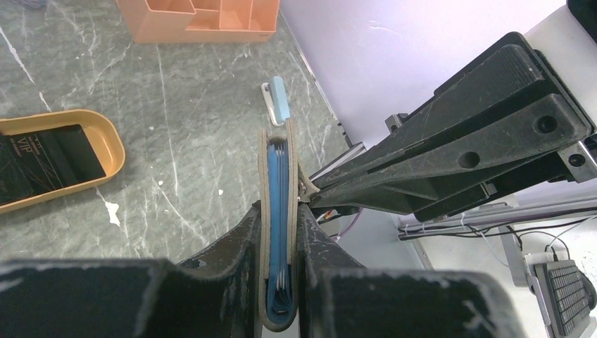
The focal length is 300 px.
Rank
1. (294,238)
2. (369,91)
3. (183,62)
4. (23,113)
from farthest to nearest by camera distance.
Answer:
(369,91) > (183,62) > (23,113) > (294,238)

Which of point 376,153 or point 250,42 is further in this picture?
point 250,42

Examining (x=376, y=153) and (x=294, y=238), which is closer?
(x=294, y=238)

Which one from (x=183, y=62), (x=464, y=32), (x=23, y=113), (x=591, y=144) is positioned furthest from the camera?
(x=464, y=32)

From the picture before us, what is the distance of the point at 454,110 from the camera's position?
14.9cm

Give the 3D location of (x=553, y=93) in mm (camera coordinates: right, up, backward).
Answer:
(109, 33, -128)

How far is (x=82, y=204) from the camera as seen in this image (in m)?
0.415

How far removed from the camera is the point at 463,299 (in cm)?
3.1

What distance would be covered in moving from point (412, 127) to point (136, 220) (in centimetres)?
43.6

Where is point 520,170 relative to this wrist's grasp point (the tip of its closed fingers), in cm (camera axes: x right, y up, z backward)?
(12.8, 1.8, -1.6)

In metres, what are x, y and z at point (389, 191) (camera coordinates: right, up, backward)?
(0.054, -0.012, -0.178)

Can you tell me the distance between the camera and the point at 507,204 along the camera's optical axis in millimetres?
720

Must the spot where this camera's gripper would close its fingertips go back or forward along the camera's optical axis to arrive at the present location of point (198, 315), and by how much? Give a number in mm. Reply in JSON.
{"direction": "back", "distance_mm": 102}

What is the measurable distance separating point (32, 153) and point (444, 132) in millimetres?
477

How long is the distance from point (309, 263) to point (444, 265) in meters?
0.968

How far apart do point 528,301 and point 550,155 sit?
0.967m

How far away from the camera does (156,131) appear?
1.680 feet

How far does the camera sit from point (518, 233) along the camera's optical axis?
729mm

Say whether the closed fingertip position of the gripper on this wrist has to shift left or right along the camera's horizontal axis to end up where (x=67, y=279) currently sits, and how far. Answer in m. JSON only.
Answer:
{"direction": "left", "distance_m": 0.019}

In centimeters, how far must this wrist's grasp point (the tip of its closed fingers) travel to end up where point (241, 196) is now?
45.1

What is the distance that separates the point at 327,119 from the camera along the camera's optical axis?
0.835m

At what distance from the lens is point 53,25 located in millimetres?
454

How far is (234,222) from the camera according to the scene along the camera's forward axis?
562 mm

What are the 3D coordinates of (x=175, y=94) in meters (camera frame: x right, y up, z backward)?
(-0.224, 0.141, -0.555)

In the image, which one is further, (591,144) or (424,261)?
(424,261)

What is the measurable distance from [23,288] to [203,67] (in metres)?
0.642

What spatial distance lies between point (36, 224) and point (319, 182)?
40.8 cm
